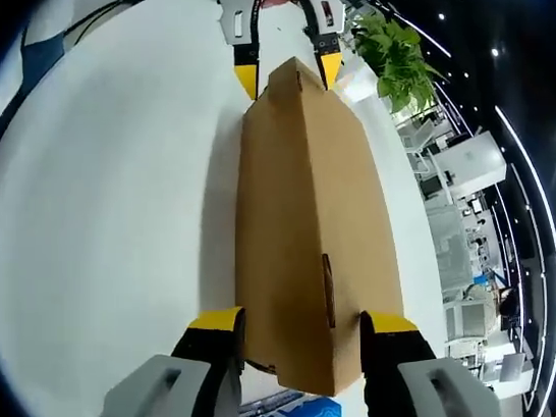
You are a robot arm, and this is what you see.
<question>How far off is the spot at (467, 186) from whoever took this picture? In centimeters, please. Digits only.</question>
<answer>352.8</answer>
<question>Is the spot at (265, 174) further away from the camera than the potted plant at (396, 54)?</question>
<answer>no</answer>
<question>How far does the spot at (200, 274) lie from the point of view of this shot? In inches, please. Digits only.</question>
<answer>6.8</answer>
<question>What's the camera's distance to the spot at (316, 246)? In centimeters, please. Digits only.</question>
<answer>12.2</answer>
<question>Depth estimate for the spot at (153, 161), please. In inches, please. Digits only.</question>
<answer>7.1</answer>
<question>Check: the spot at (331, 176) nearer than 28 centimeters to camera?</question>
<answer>yes</answer>
